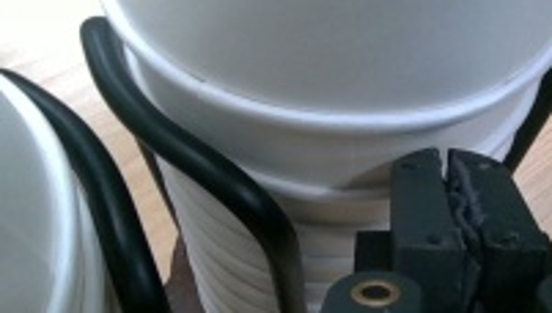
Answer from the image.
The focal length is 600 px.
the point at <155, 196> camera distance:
25 cm
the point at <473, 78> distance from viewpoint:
8 cm
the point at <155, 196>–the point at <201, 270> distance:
9 cm
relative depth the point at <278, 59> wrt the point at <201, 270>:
-9 cm
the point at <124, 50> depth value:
11 cm
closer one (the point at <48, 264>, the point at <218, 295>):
the point at <48, 264>
